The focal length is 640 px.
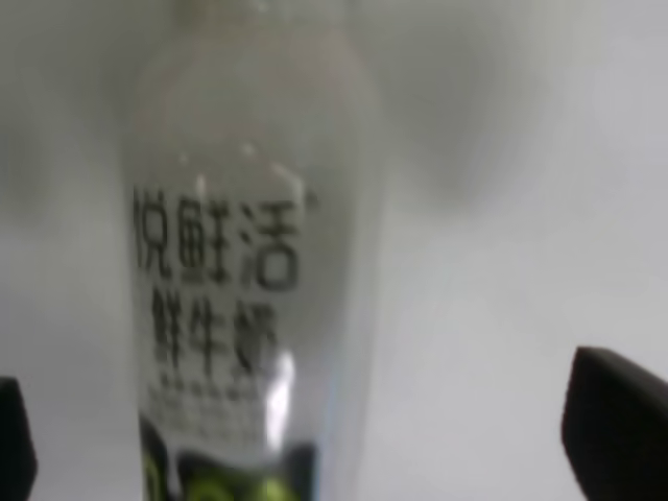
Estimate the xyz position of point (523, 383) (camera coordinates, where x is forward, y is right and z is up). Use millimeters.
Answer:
(183, 52, -34)

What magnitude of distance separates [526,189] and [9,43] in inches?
5.09

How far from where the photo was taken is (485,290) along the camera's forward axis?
0.173 metres

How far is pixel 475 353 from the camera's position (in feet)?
0.589

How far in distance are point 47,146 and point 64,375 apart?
0.062 m

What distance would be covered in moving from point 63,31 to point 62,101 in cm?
1.6

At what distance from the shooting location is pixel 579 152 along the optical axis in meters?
0.163

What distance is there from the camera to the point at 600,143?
163 mm

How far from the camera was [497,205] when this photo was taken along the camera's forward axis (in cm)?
16.6

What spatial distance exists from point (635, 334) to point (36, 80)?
170 mm

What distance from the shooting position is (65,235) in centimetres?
16.4

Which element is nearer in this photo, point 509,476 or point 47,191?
point 47,191

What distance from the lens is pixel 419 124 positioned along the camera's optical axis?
0.158 meters

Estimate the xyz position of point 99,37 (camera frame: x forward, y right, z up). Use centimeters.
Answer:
(15.1, -5.6, 5.3)

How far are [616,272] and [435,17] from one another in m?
0.083

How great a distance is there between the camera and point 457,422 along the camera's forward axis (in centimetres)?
18.6

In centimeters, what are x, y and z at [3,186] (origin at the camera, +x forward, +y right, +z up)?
(16.1, -8.4, 1.9)

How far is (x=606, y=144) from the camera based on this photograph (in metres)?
0.163

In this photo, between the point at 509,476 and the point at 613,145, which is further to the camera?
the point at 509,476

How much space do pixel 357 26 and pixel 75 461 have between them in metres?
0.141
